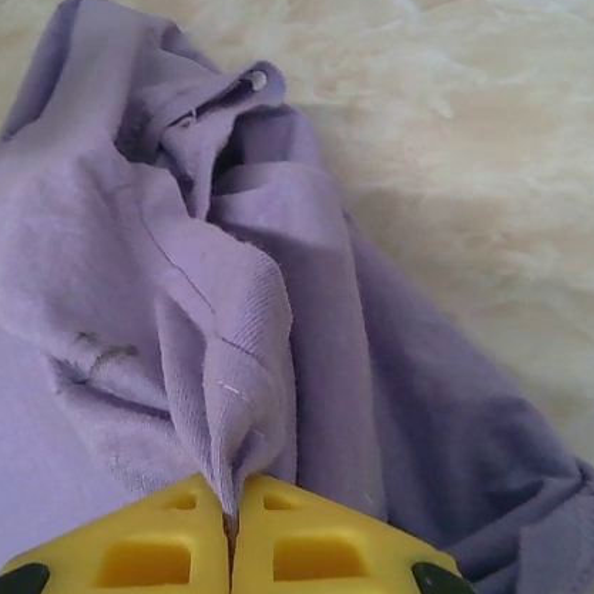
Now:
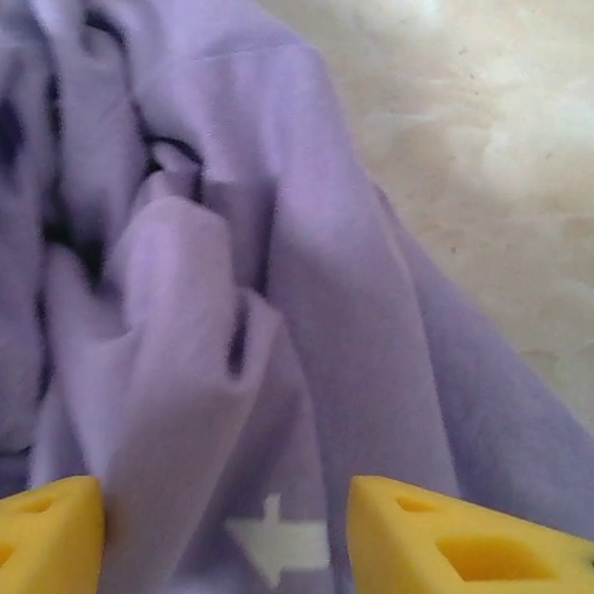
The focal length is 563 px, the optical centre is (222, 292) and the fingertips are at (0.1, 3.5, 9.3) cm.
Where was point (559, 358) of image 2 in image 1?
[460, 316]
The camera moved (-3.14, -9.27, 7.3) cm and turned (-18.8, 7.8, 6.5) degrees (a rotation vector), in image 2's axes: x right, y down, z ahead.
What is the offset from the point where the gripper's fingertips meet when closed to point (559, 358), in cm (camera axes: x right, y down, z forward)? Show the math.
In image 1: (460, 316)
Lens distortion: small
With the camera's turn undone = (460, 316) rotated by (18.8, -7.8, -6.5) degrees = (373, 107)
Parallax in y = 107 − 358 = -251 px
Pixels from centre = 107 − 292 = -185 px
Depth = (focal length × move down − pixels from centre × move ahead) / parallax = (563 × (-9.27) − (-185) × 7.3) / (-251) = (-5219.01 − (-1350.5)) / (-251) = -3868.51 / (-251) = 15.4 cm
Right of the camera = (x − centre x) × depth / focal length = (559 − 222) × 15.4 / 563 = 9.2 cm
Down from the camera = (y − centre y) × depth / focal length = (358 − 292) × 15.4 / 563 = 1.8 cm
Offset = (right, down, depth) − fingertips = (9.2, 1.8, 15.4) − (0.1, 3.5, 9.3) = (9.1, -1.7, 6.1) cm
Would closing now pinch that exact spot? no
